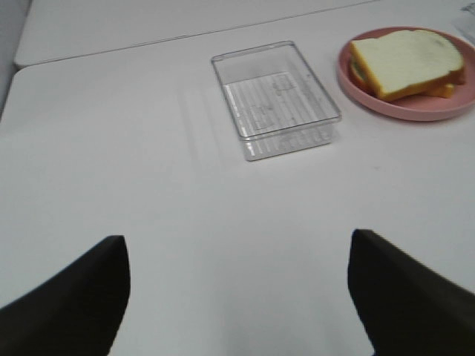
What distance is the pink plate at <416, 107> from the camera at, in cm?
That's 51.5 cm.

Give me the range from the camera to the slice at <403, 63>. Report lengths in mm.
That's 516 mm.

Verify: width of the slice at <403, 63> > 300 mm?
No

